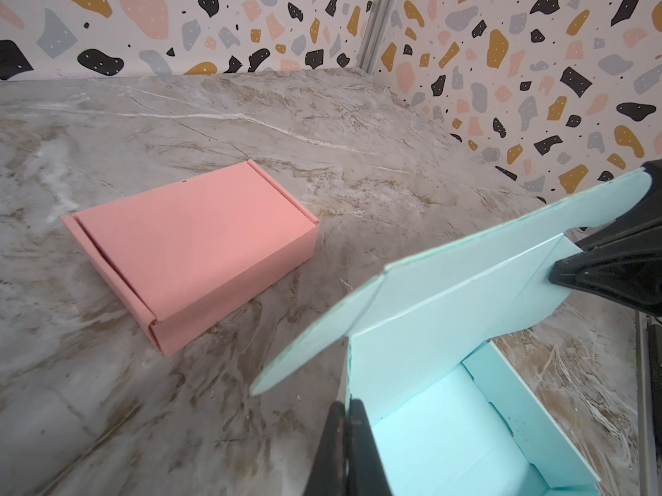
Operator: Which has the lower depth value, the surface at <592, 434> or the closed pink box @ <194, 245>?
(1) the closed pink box @ <194, 245>
(2) the surface at <592, 434>
Robot: 1
Operator: What depth does the camera see the surface at <360, 79> at?
(1) 6.965 metres
(2) 3.174 metres
(3) 1.446 metres
(4) 0.659 metres
Robot: 4
Operator: Depth check: which is nearer the camera, the surface at <581, 77> or the surface at <209, 315>?
(1) the surface at <209, 315>
(2) the surface at <581, 77>
Robot: 1
Operator: Can you tell me which is farther away, the surface at <173, 69> or the surface at <550, 302>?
(1) the surface at <550, 302>
(2) the surface at <173, 69>
Robot: 2
Operator: So how far away from us is the surface at <507, 440> in this picture?
(1) 0.363 metres
(2) 0.211 metres
Robot: 2
Operator: How far does the surface at <360, 79> sit from the closed pink box @ <194, 245>?
(1) 0.600 metres
(2) 0.341 metres
Robot: 1
